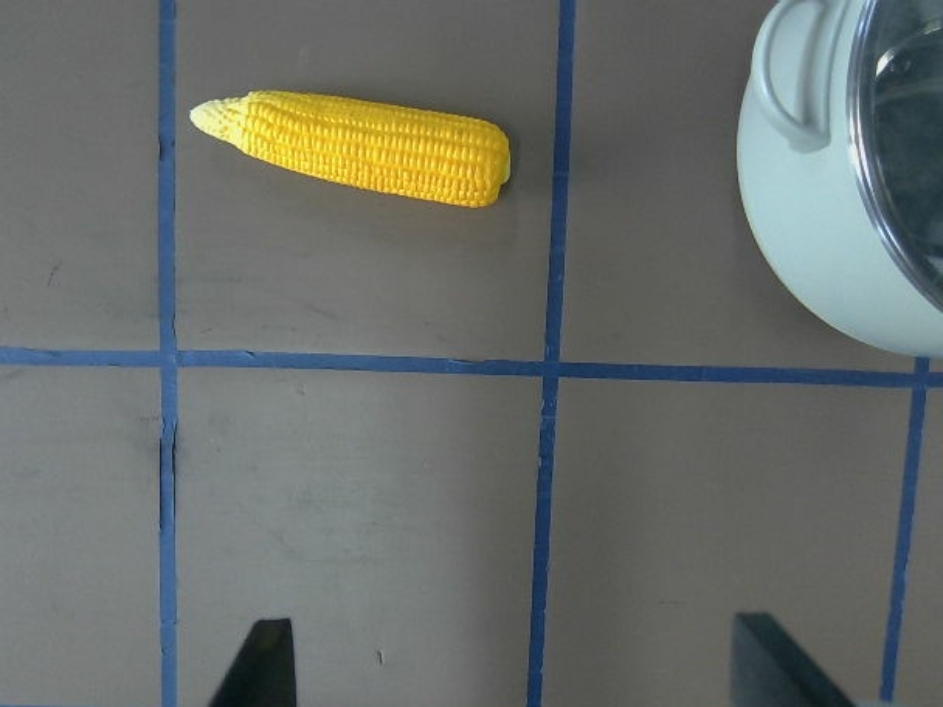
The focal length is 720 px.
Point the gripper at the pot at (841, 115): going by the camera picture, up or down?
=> Go up to aim at the pot.
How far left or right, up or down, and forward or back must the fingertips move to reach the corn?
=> Approximately 4.8 cm to the left, 15.6 cm up and 25.1 cm forward.
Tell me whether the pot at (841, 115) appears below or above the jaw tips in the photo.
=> In the photo, the pot at (841, 115) is above the jaw tips.
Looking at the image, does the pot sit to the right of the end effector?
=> Yes
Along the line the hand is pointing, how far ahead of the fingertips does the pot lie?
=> Roughly 17.7 cm.
